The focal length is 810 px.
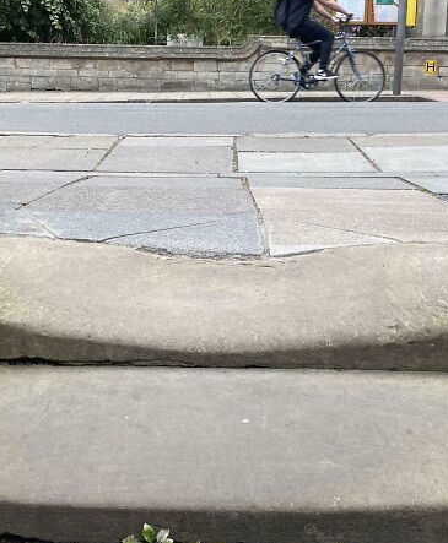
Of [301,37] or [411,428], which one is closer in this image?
[411,428]

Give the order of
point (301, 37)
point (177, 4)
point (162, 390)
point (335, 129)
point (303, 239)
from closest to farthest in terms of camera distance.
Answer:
point (162, 390) < point (303, 239) < point (335, 129) < point (301, 37) < point (177, 4)

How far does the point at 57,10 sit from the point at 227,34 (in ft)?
11.2

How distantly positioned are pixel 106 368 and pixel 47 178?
261 cm

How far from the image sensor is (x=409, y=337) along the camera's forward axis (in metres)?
2.18

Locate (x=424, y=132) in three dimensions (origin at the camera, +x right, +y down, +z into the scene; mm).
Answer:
(1941, -1348, 7769)

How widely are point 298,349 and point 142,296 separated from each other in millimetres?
488

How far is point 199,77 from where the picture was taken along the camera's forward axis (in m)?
14.7

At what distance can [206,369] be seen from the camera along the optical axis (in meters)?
2.19

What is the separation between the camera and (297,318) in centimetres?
224

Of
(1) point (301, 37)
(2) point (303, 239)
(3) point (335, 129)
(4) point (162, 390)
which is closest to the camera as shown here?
(4) point (162, 390)

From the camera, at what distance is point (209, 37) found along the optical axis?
16281mm

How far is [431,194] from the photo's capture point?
438 centimetres

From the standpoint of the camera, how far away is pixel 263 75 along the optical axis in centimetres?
1270

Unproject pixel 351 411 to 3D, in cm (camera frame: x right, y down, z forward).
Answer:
(31, 34, 200)

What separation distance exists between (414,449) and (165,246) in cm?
129

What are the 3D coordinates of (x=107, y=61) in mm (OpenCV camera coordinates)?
(-2141, -3854, 14604)

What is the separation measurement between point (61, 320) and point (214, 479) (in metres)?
0.68

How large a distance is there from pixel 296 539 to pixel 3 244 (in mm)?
1368

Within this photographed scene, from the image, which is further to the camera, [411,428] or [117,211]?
[117,211]

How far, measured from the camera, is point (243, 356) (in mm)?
2174

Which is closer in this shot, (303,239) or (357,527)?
(357,527)

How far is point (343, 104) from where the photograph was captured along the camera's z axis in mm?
11593
